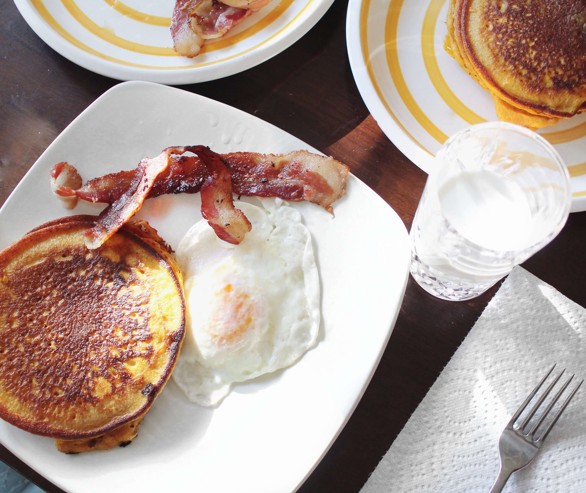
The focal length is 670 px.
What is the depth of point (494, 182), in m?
0.397
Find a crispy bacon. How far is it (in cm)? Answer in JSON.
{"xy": [244, 179], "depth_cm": 44.2}
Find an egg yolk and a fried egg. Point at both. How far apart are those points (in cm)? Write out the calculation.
Egg yolk: at (230, 316), depth ≈ 41.8 cm
Fried egg: at (246, 300), depth ≈ 42.1 cm
Difference across the image ≈ 1.4 cm
Depth difference = 42.1 − 41.8 = 0.3 cm
Distance = √(difference across the image² + depth difference²) = √(1.4² + 0.3²) = 1.4 cm
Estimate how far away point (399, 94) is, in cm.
44.9
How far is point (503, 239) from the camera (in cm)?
38.4
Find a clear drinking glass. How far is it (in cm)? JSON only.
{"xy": [487, 208], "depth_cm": 38.7}
